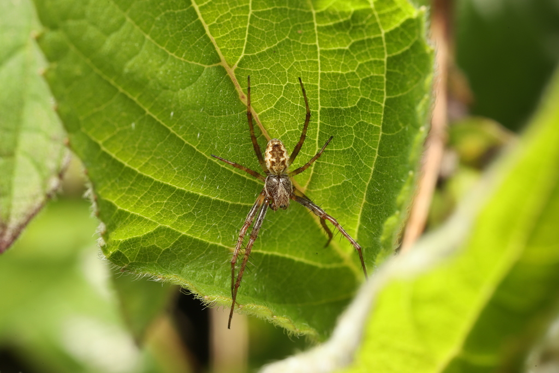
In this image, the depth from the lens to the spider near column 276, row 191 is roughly three inches.
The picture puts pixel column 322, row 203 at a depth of three inches.
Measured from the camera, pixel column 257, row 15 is two inches away.
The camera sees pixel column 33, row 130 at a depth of three inches.
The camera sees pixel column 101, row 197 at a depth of two inches.
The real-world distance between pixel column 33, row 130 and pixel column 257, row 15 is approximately one inch.
